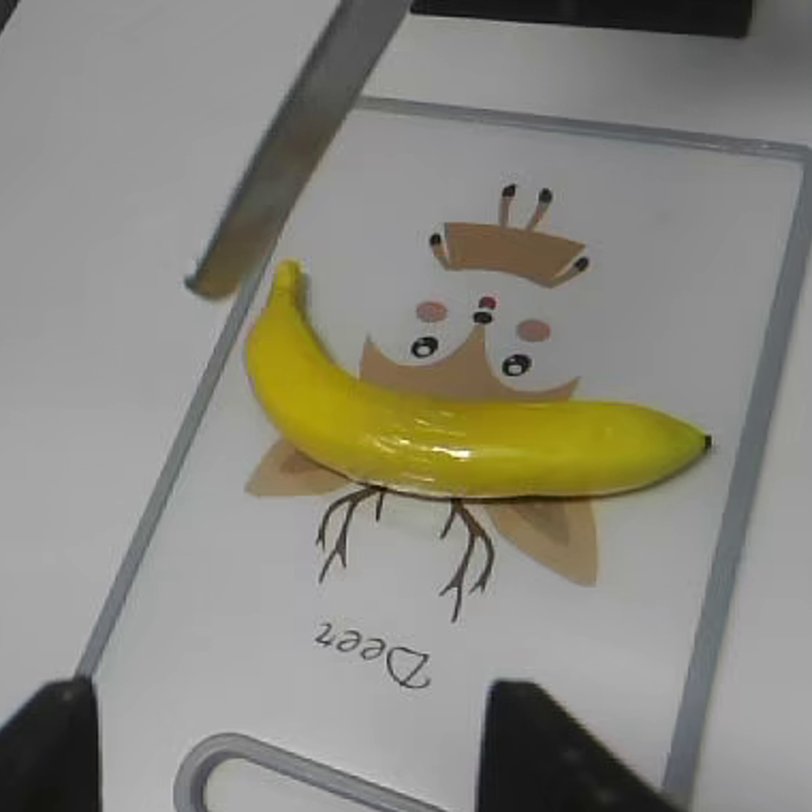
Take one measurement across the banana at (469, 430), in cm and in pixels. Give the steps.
Actual size ≈ 15.5 cm
Edge pixels: (249, 340), (619, 491)
Size in the image = √((619 - 249)² + (491 - 340)²) = 400 px
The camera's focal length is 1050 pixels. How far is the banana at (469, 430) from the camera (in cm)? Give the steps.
Depth = focal length · actual size / size in the image = 1050 · 15.5 / 400 = 40.7 cm
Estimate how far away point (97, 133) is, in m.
0.544
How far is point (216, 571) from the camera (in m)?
0.423
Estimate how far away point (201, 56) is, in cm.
54.6
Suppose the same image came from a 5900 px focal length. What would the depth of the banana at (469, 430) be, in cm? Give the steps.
Depth = focal length · actual size / size in the image = 5900 · 15.5 / 400 = 228.6 cm
